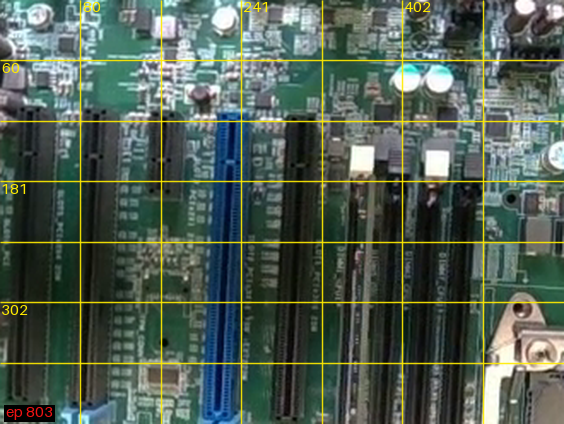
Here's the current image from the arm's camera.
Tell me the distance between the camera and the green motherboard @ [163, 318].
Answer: 8.2 in
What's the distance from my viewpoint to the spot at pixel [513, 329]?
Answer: 7.7 in
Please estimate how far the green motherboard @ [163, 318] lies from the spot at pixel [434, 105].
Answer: 4.1 in
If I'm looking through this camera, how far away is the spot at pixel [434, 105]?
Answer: 8.0 in
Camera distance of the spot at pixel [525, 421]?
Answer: 7.6 in
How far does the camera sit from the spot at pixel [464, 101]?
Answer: 8.0 in
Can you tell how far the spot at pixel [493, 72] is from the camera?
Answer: 8.0 in
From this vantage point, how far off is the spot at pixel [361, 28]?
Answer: 8.2 in
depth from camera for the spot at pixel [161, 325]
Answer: 8.2 in
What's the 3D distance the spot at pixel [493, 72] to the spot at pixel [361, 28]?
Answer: 1.6 in
